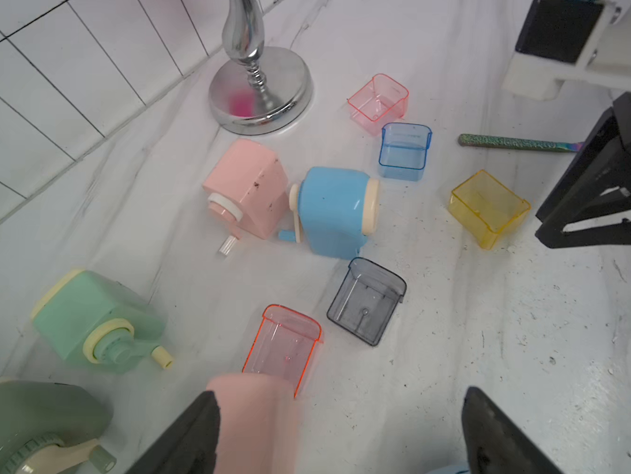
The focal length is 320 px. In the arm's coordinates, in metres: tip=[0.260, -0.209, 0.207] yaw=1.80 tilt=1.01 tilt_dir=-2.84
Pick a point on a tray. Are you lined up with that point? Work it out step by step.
Tray: pixel (282, 347)
Going straight down, the gripper lands at: (355, 415)
Gap right in the image ~ -0.064 m
Gap up in the image ~ 0.051 m
Image right, in the arm's axes = (cos(yaw), sin(yaw)) = (cos(1.80), sin(1.80)) = (-0.227, 0.974)
Image up, in the arm's axes = (-sin(yaw), cos(yaw)) = (-0.974, -0.227)
Move = gap right * image right + gap up * image up = -0.064 * (-0.227, 0.974) + 0.051 * (-0.974, -0.227) = (-0.035, -0.074) m
New position = tip + move = (0.260, -0.209) + (-0.035, -0.074) = (0.225, -0.283) m
Length of the move = sqrt((-0.035)**2 + (-0.074)**2) = 0.082 m
Lined up (within 0.02 m)? 0.082 >= 0.02, so no
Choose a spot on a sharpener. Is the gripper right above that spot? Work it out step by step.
Sharpener: pixel (251, 437)
Going straight down, the gripper lands at: (355, 415)
Gap right in the image ~ -0.061 m
Gap up in the image ~ -0.011 m
Image right, in the arm's axes = (cos(yaw), sin(yaw)) = (cos(1.80), sin(1.80)) = (-0.227, 0.974)
Image up, in the arm's axes = (-sin(yaw), cos(yaw)) = (-0.974, -0.227)
Move = gap right * image right + gap up * image up = -0.061 * (-0.227, 0.974) + (-0.011) * (-0.974, -0.227) = (0.025, -0.057) m
New position = tip + move = (0.260, -0.209) + (0.025, -0.057) = (0.285, -0.266) m
Length of the move = sqrt(0.025**2 + (-0.057)**2) = 0.062 m
Lined up (within 0.02 m)? 0.062 >= 0.02, so no
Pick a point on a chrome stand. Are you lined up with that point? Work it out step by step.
Chrome stand: pixel (260, 90)
Going straight down, the gripper lands at: (355, 415)
Gap right in the image ~ -0.106 m
Gap up in the image ~ 0.354 m
Image right, in the arm's axes = (cos(yaw), sin(yaw)) = (cos(1.80), sin(1.80)) = (-0.227, 0.974)
Image up, in the arm's axes = (-sin(yaw), cos(yaw)) = (-0.974, -0.227)
Move = gap right * image right + gap up * image up = -0.106 * (-0.227, 0.974) + 0.354 * (-0.974, -0.227) = (-0.321, -0.184) m
New position = tip + move = (0.260, -0.209) + (-0.321, -0.184) = (-0.061, -0.393) m
Length of the move = sqrt((-0.321)**2 + (-0.184)**2) = 0.370 m
Lined up (within 0.02 m)? 0.370 >= 0.02, so no
